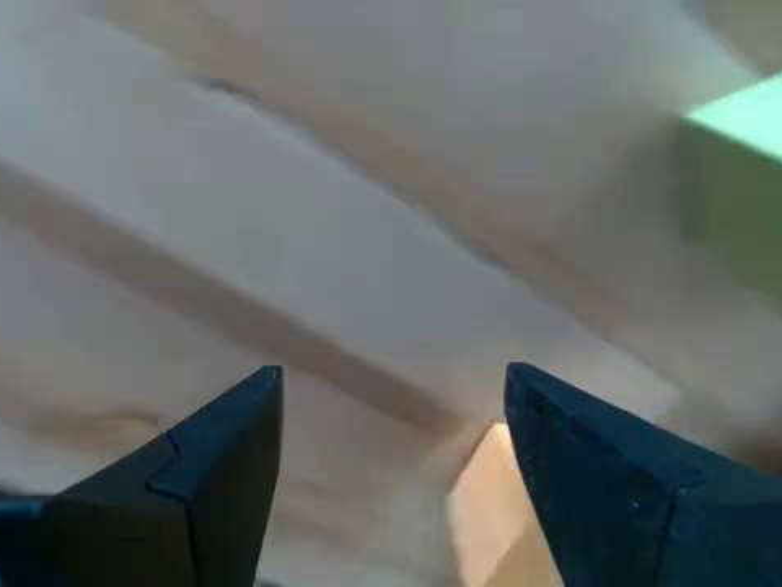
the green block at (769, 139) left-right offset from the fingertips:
5.1 centimetres right.
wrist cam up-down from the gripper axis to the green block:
5.0 centimetres up.
